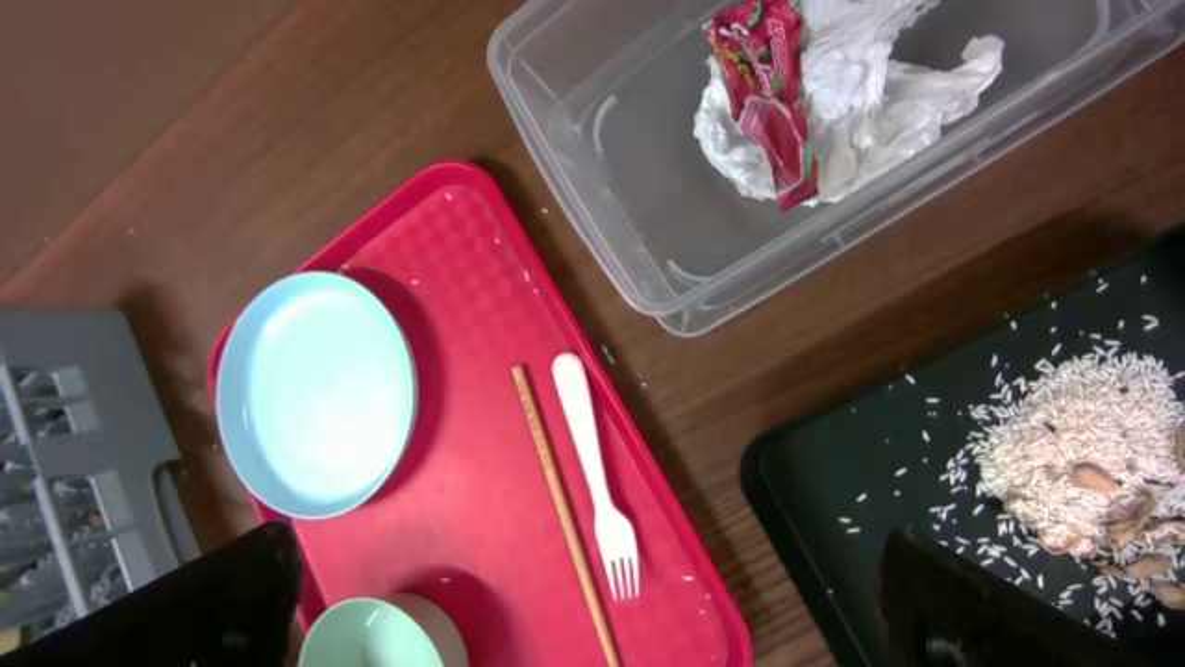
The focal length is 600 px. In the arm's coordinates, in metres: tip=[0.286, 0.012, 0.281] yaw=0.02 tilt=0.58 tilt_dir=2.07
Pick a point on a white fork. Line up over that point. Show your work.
White fork: at (611, 525)
Spot straight below the gripper: (728, 425)
Error right in the picture ≈ -0.073 m
Error up in the picture ≈ -0.065 m
Picture right, in the arm's axes = (cos(yaw), sin(yaw)) = (cos(0.02), sin(0.02)) = (1.000, 0.020)
Picture up, in the arm's axes = (-sin(yaw), cos(yaw)) = (-0.020, 1.000)
Move = error right * picture right + error up * picture up = -0.073 * (1.000, 0.020) + (-0.065) * (-0.020, 1.000) = (-0.072, -0.066) m
Target = tip + move = (0.286, 0.012) + (-0.072, -0.066) = (0.214, -0.054) m
Length of the move = sqrt((-0.072)^2 + (-0.066)^2) = 0.098 m
Lined up before the move (within 0.02 m)? 0.098 >= 0.02, so no
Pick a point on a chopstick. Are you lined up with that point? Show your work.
Chopstick: at (521, 371)
Spot straight below the gripper: (728, 425)
Error right in the picture ≈ -0.138 m
Error up in the picture ≈ 0.034 m
Picture right, in the arm's axes = (cos(yaw), sin(yaw)) = (cos(0.02), sin(0.02)) = (1.000, 0.020)
Picture up, in the arm's axes = (-sin(yaw), cos(yaw)) = (-0.020, 1.000)
Move = error right * picture right + error up * picture up = -0.138 * (1.000, 0.020) + 0.034 * (-0.020, 1.000) = (-0.139, 0.031) m
Target = tip + move = (0.286, 0.012) + (-0.139, 0.031) = (0.147, 0.043) m
Length of the move = sqrt((-0.139)^2 + 0.031^2) = 0.142 m
Lined up (within 0.02 m)? 0.142 >= 0.02, so no
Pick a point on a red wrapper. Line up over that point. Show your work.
Red wrapper: at (754, 30)
Spot straight below the gripper: (728, 425)
Error right in the picture ≈ 0.023 m
Error up in the picture ≈ 0.236 m
Picture right, in the arm's axes = (cos(yaw), sin(yaw)) = (cos(0.02), sin(0.02)) = (1.000, 0.020)
Picture up, in the arm's axes = (-sin(yaw), cos(yaw)) = (-0.020, 1.000)
Move = error right * picture right + error up * picture up = 0.023 * (1.000, 0.020) + 0.236 * (-0.020, 1.000) = (0.018, 0.236) m
Target = tip + move = (0.286, 0.012) + (0.018, 0.236) = (0.304, 0.248) m
Length of the move = sqrt(0.018^2 + 0.236^2) = 0.237 m
Lined up before the move (within 0.02 m)? 0.237 >= 0.02, so no
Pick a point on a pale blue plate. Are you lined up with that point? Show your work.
Pale blue plate: at (315, 406)
Spot straight below the gripper: (728, 425)
Error right in the picture ≈ -0.315 m
Error up in the picture ≈ 0.006 m
Picture right, in the arm's axes = (cos(yaw), sin(yaw)) = (cos(0.02), sin(0.02)) = (1.000, 0.020)
Picture up, in the arm's axes = (-sin(yaw), cos(yaw)) = (-0.020, 1.000)
Move = error right * picture right + error up * picture up = -0.315 * (1.000, 0.020) + 0.006 * (-0.020, 1.000) = (-0.315, 0.000) m
Target = tip + move = (0.286, 0.012) + (-0.315, 0.000) = (-0.029, 0.012) m
Length of the move = sqrt((-0.315)^2 + 0.000^2) = 0.315 m
Lined up (within 0.02 m)? 0.315 >= 0.02, so no
